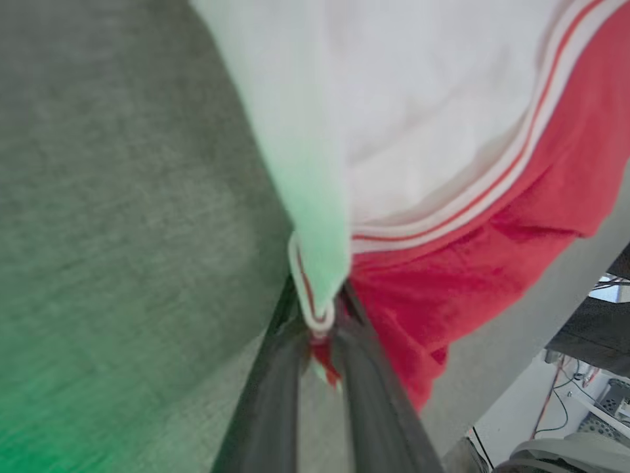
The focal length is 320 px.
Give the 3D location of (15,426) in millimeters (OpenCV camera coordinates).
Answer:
(-63, 40, 68)

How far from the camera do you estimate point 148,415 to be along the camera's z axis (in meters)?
0.082

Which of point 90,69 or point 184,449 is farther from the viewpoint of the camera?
point 184,449

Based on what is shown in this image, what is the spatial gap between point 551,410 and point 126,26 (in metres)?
1.907

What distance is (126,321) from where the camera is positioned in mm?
72

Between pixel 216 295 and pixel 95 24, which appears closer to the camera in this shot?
pixel 95 24

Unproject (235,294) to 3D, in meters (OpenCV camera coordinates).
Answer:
(-0.020, 0.014, 0.081)

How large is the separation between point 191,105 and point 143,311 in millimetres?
45

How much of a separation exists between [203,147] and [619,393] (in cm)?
290.3

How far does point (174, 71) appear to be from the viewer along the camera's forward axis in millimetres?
61

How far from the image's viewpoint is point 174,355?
0.079 metres

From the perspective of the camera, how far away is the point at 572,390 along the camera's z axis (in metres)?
1.499

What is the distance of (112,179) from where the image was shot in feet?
0.205

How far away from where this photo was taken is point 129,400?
78 mm

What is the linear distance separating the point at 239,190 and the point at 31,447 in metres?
0.073

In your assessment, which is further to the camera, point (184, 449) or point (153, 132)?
point (184, 449)

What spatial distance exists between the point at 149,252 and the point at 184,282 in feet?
0.034

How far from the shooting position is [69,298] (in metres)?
0.066

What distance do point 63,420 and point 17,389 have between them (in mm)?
12

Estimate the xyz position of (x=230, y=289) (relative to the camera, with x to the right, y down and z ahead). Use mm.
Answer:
(-21, 13, 80)

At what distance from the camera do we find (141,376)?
7.7 cm
